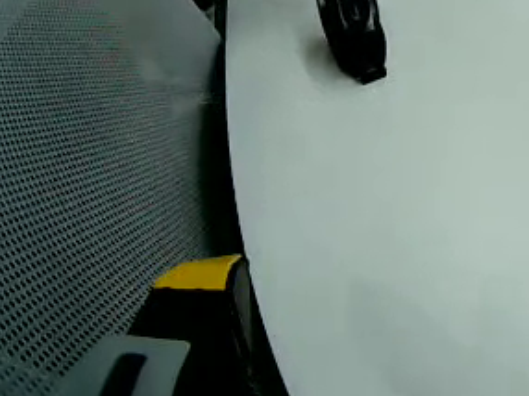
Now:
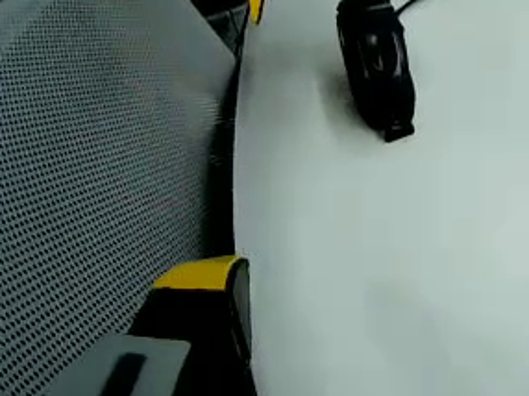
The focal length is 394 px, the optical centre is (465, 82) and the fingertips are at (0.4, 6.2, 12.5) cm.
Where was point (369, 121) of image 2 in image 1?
[346, 69]
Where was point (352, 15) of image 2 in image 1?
out of view
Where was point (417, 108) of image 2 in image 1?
[387, 59]
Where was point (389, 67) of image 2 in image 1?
[363, 17]
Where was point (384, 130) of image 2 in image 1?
[360, 75]
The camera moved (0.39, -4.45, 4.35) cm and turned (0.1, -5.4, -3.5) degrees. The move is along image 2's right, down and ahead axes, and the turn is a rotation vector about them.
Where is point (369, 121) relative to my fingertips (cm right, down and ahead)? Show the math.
Same point in image 1: (346, 69)
Lens distortion: small
Without the rotation = (346, 69) rotated by (-0.1, 5.4, 3.5) degrees = (386, 64)
Shift in y = 64 - 121 = -57 px
Pixels from centre = 64 - 82 = -18 px
Depth = (focal length × move down - pixels from centre × move ahead) / shift = (394 × (-4.45) - (-18) × 4.35) / (-57) = (-1753.3 - (-78.3)) / (-57) = -1675 / (-57) = 29.4 cm
Right of the camera ≈ -7.4 cm
Down from the camera ≈ 2.9 cm
Offset = (right, down, depth) - fingertips = (-7.4, 2.9, 29.4) - (0.4, 6.2, 12.5) = (-7.8, -3.3, 16.9) cm
Between the fingers? no
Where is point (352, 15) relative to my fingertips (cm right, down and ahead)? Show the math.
Same point in image 1: out of view, so can't triangulate
Depth ≈ 27.6 cm
Right of the camera ≈ -8.2 cm
Down from the camera ≈ -4.9 cm
Offset = (right, down, depth) - fingertips = (-8.2, -4.9, 27.6) - (0.4, 6.2, 12.5) = (-8.6, -11.1, 15.1) cm
Between the fingers? no
